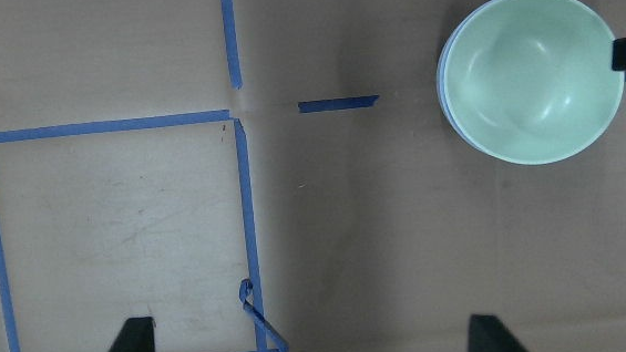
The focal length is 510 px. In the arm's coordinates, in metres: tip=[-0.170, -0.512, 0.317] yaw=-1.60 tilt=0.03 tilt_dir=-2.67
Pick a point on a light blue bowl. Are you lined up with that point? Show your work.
Light blue bowl: pixel (529, 88)
Where the gripper would land: (283, 153)
Gap right in the picture ~ 0.222 m
Gap up in the picture ~ 0.061 m
Picture right, in the arm's axes = (cos(yaw), sin(yaw)) = (cos(-1.60), sin(-1.60)) = (-0.029, -1.000)
Picture up, in the arm's axes = (-sin(yaw), cos(yaw)) = (1.000, -0.029)
Move = gap right * picture right + gap up * picture up = 0.222 * (-0.029, -1.000) + 0.061 * (1.000, -0.029) = (0.055, -0.224) m
Target = tip + move = (-0.170, -0.512) + (0.055, -0.224) = (-0.115, -0.736) m
Distance to move = sqrt(0.055**2 + (-0.224)**2) = 0.231 m
Lined up (within 0.02 m)? 0.231 >= 0.02, so no
